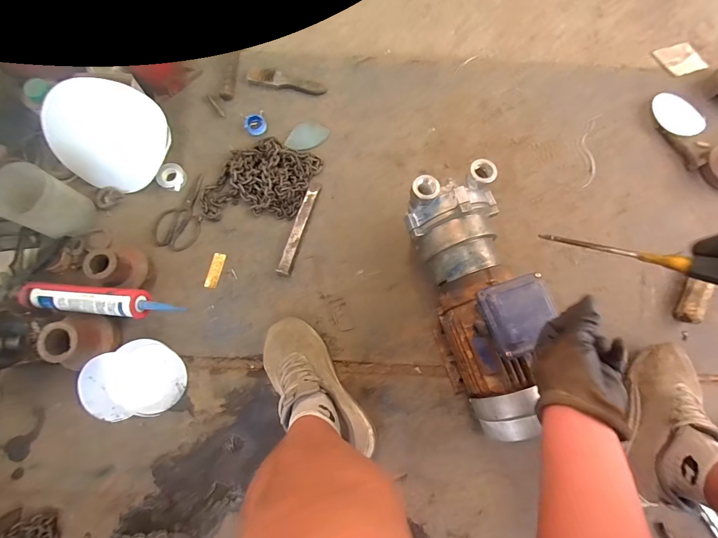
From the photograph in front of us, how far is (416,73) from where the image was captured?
34.85 inches

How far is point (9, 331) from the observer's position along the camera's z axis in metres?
0.672

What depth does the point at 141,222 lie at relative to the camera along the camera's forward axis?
2.529ft

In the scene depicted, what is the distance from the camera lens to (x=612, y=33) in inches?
37.97

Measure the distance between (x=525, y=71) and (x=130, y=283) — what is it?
3.531 feet

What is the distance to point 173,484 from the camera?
0.658 m

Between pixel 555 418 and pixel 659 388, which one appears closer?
pixel 555 418

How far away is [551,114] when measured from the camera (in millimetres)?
877

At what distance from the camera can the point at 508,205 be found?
2.650 ft

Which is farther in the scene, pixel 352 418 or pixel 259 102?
pixel 259 102

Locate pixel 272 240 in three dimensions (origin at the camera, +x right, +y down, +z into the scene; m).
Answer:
(-0.193, -0.065, 0.778)

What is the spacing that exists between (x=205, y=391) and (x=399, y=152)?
2.217 ft

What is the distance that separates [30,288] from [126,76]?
502 mm

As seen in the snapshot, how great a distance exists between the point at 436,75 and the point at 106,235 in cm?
87.1

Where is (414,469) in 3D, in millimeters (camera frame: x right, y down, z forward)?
(106, 384, 666)

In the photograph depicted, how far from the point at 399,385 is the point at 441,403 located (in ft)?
0.291

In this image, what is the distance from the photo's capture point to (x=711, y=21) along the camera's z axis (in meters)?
1.009

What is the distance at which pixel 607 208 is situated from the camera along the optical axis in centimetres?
81.3

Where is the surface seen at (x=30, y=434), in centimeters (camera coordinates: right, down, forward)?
(-62.9, 31.6, 66.6)

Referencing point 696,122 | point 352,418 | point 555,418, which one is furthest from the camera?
point 696,122

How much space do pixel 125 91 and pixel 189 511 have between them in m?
0.867

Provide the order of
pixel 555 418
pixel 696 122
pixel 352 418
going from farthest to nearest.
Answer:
pixel 696 122
pixel 352 418
pixel 555 418

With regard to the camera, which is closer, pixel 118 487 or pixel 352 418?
pixel 352 418
